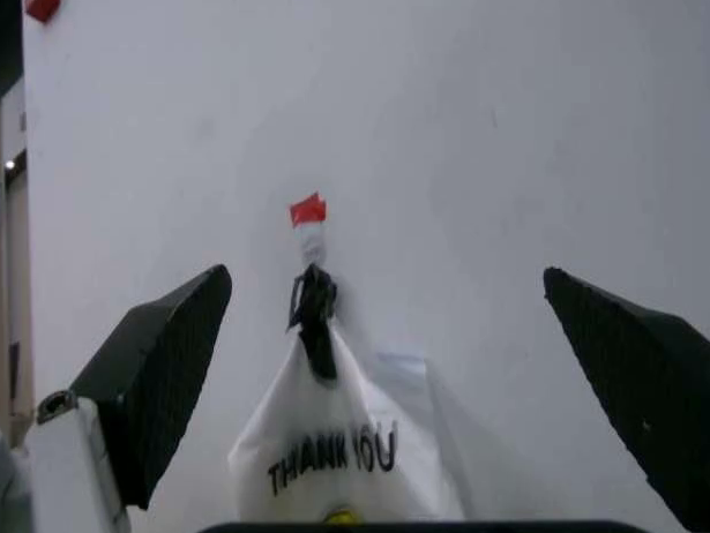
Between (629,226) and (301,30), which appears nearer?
(629,226)

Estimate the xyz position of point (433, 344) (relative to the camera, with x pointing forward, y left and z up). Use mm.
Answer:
(443, -91, -69)

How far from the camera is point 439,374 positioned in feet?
1.432

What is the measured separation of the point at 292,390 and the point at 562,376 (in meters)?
0.316

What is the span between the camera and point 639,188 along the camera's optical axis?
364 millimetres

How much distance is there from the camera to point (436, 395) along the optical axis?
0.436m

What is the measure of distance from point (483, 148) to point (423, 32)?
140mm

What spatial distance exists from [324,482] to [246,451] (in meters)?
0.108

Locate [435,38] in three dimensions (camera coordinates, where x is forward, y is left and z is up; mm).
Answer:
(467, -99, 211)

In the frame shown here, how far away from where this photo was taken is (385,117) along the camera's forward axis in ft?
1.612

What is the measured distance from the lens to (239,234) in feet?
1.940

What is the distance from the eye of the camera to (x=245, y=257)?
582 millimetres

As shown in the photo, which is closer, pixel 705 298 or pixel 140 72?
pixel 705 298

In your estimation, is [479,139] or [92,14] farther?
[92,14]

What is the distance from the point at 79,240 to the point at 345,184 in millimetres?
653

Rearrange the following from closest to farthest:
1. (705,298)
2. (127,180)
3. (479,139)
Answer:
(705,298) → (479,139) → (127,180)

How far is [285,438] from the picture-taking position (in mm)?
483

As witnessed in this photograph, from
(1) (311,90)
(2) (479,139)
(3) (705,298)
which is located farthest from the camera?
(1) (311,90)

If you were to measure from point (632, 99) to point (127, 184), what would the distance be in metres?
0.801

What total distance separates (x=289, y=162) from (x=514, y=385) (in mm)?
375

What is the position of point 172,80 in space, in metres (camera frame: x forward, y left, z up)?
(0.690, 0.341, 0.260)

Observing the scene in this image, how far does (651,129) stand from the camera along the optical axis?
363 millimetres

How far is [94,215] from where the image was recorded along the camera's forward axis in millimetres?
775
